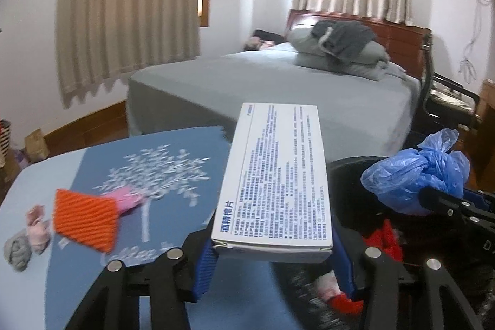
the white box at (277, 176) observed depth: 11 cm.
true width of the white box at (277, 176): 5 cm.
